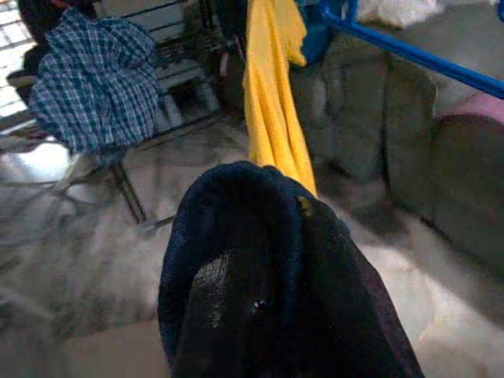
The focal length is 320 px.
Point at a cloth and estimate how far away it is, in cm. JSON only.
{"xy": [95, 94], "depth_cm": 58.2}
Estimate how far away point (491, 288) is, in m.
0.806
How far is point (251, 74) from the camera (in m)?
0.591
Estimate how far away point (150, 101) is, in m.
0.678
